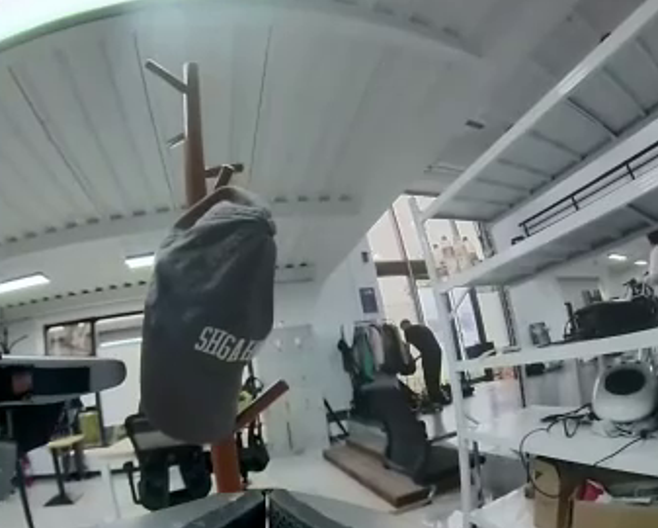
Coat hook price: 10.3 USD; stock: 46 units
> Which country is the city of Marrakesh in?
Morocco
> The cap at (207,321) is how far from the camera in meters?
0.23
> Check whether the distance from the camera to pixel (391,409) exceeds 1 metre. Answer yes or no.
yes
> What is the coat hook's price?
10.3 USD
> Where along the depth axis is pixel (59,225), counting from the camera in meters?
2.19
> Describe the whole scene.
A grey cap with white lettering hangs on a wooden coat stand in the foreground of a bright indoor space. White metal shelves on the right hold electronic equipment and cables. In the background, a person in dark clothes leans forward near a rack of clothes and tall windows.
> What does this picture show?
A dark grey cap hangs on a wooden coat stand in a bright workshop-like room with white metal shelves.
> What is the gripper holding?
Nothing, as far as can be seen
